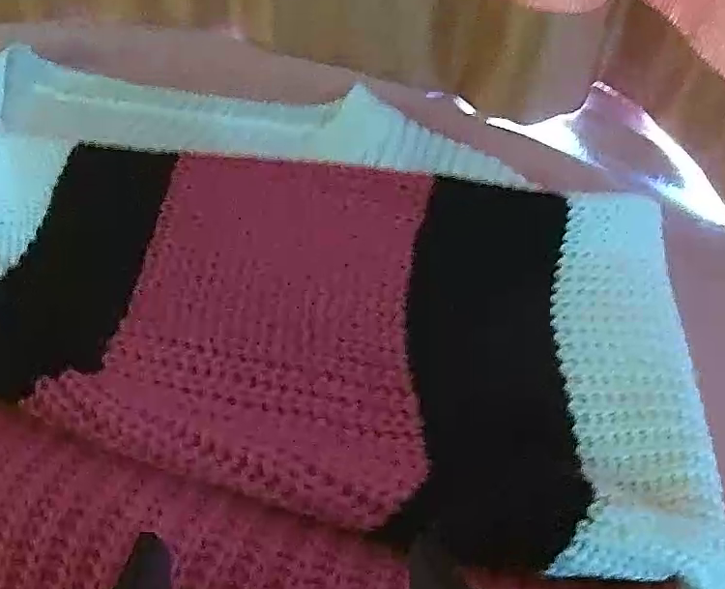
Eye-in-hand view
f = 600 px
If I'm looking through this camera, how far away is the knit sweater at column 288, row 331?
18.4 centimetres.
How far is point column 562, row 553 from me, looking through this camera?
13.9 centimetres.
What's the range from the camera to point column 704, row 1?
25.0 centimetres.
